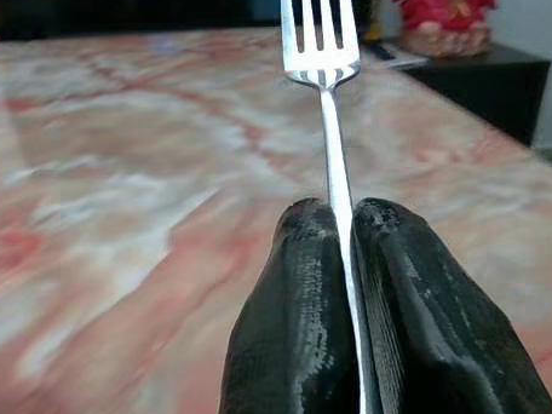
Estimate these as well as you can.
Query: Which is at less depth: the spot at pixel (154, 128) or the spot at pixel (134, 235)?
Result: the spot at pixel (134, 235)
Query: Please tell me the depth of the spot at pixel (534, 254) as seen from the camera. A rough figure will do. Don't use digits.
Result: twenty-five centimetres
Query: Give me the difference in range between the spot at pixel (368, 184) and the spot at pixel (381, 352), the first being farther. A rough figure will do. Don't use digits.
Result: twenty-five centimetres
